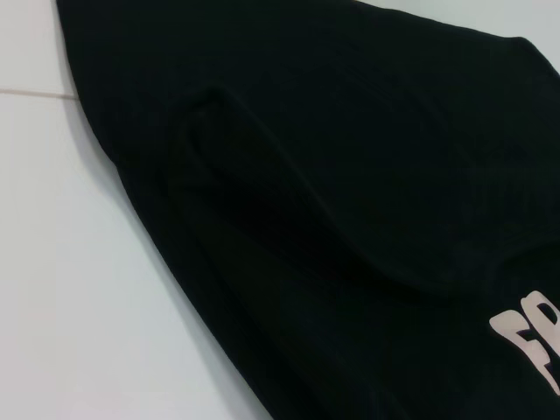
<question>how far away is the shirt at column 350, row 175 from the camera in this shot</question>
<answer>That's 33.6 cm.</answer>
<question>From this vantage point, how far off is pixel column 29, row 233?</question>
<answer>22.7 cm from the camera.</answer>
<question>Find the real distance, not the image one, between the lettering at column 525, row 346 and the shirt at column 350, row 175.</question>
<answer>That's roughly 13.7 cm.</answer>
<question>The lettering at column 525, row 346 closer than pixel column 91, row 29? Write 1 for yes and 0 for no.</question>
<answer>1</answer>
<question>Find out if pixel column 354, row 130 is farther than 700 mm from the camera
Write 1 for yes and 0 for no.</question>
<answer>0</answer>
